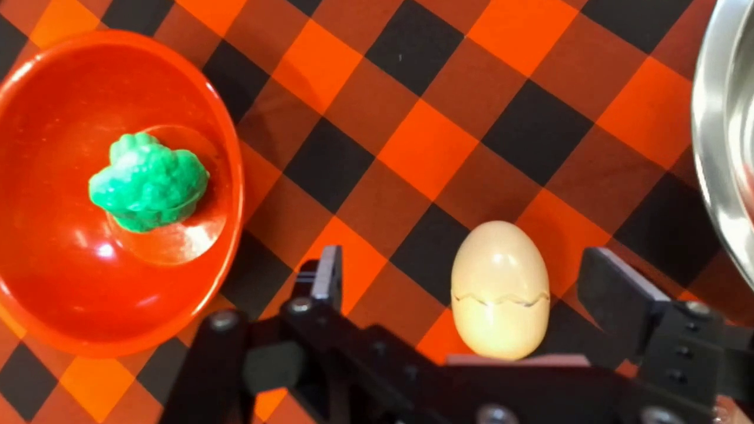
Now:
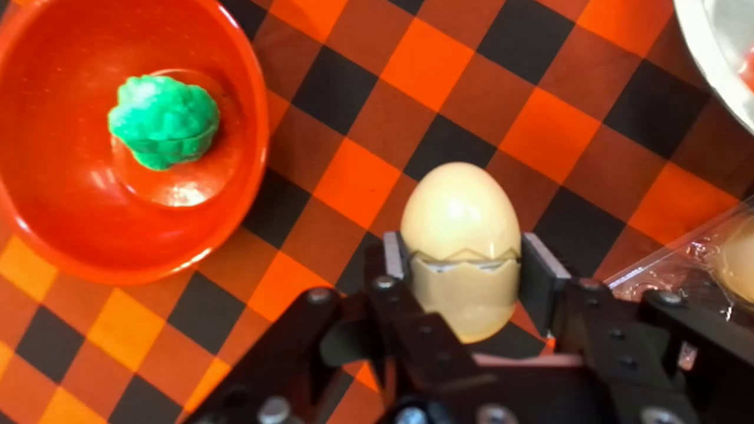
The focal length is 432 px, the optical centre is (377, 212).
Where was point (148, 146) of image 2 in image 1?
[126, 214]
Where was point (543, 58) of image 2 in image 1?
[554, 157]
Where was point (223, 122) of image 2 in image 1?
[212, 184]
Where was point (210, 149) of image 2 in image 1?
[196, 213]
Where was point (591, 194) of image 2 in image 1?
hidden
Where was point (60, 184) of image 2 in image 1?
[46, 232]
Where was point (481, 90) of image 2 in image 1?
[482, 184]
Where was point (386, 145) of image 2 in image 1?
[376, 229]
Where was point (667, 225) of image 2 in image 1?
hidden
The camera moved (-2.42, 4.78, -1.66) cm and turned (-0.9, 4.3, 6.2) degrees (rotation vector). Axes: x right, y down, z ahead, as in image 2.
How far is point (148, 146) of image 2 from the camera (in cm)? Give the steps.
In image 1: (126, 214)
Lens distortion: small
Without the rotation = (126, 214) rotated by (0.9, -4.3, -6.2) degrees = (82, 237)
Parallax in y = 237 - 146 = 91 px
Pixels from centre = 237 - 212 = 25 px
Depth = (focal length * move down - pixels from centre * move ahead) / parallax = (432 * 4.78 - 25 * (-1.66)) / 91 = (2064.96 - (-41.5)) / 91 = 2106.46 / 91 = 23.1 cm
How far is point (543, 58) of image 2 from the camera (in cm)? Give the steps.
In image 1: (554, 157)
Lens distortion: small
Without the rotation = (554, 157) rotated by (0.9, -4.3, -6.2) degrees = (511, 135)
Parallax in y = 135 - 58 = 77 px
Pixels from centre = 135 - 212 = -77 px
Depth = (focal length * move down - pixels from centre * move ahead) / parallax = (432 * 4.78 - (-77) * (-1.66)) / 77 = (2064.96 - 127.82) / 77 = 1937.14 / 77 = 25.2 cm
